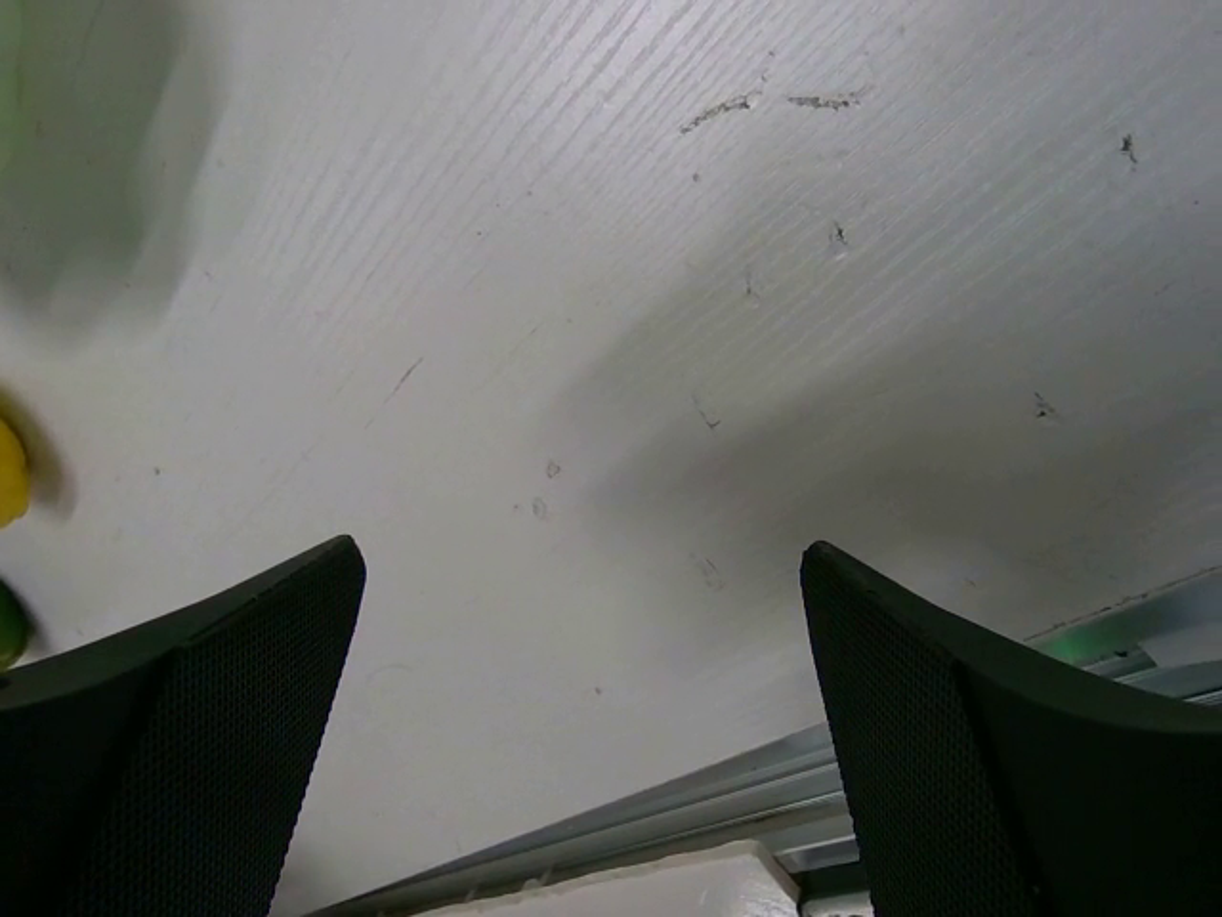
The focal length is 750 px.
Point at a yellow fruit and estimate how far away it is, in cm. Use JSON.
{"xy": [14, 469], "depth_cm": 31.7}
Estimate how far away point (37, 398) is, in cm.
30.7
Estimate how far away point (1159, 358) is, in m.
0.142
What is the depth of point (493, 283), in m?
0.194
